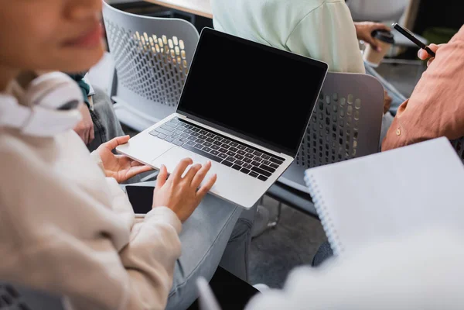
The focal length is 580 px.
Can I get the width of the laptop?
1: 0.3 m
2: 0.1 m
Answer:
1
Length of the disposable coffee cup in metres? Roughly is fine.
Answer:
0.1 m
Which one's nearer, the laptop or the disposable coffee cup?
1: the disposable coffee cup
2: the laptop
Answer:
2
